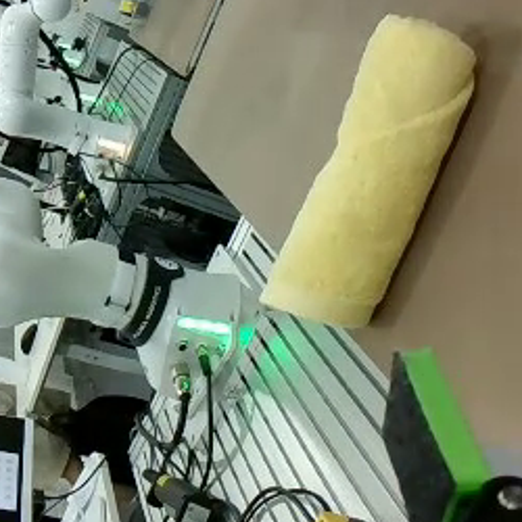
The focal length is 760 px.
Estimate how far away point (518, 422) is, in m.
0.365
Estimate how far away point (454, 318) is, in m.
0.446
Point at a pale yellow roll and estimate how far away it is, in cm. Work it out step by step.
Pixel: (360, 214)
Edges: (314, 317), (437, 27)
Span in the image = sqrt((437 - 314)**2 + (317 - 27)**2) = 315 px
Physical span ~ 21.1 cm
Distance from the camera = focal length * physical span / span in the image = 760 * 21.1 / 315 = 50.9 cm
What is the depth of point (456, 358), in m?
0.430
